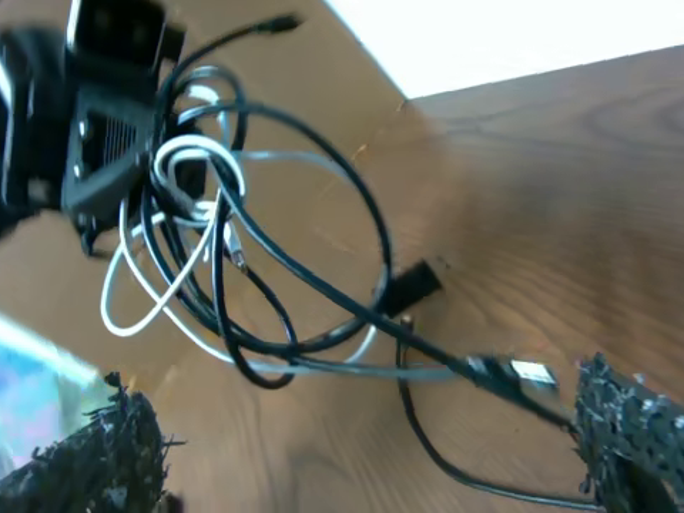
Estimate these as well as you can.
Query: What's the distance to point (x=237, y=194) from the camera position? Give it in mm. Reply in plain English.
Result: The camera is 183 millimetres from point (x=237, y=194).
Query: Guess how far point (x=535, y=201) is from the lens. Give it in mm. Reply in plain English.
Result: That's 454 millimetres.
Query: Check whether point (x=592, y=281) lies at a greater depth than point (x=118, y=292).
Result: No
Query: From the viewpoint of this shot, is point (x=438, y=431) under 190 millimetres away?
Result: No
